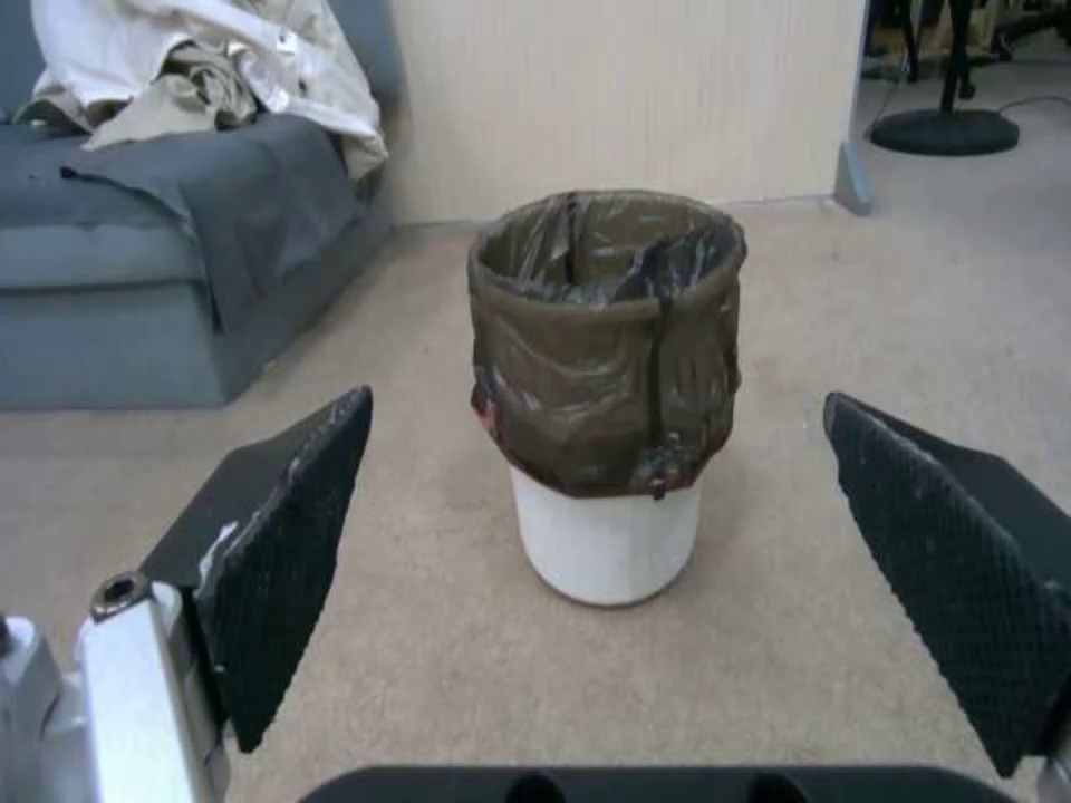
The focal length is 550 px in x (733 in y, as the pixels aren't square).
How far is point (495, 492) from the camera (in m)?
0.655
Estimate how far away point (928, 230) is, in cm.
117.1
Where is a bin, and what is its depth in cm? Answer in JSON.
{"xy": [608, 392], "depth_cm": 41.4}
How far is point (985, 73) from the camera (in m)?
2.513
